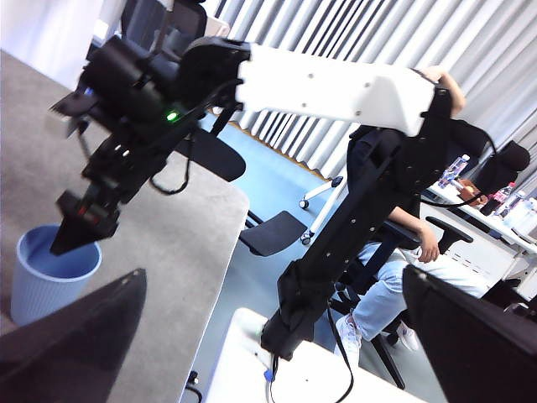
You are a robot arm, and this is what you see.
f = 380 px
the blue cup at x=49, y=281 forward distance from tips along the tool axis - 0.223 m
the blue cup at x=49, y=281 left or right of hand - left
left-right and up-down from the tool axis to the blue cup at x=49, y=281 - left: 0.230 m, down: 0.142 m
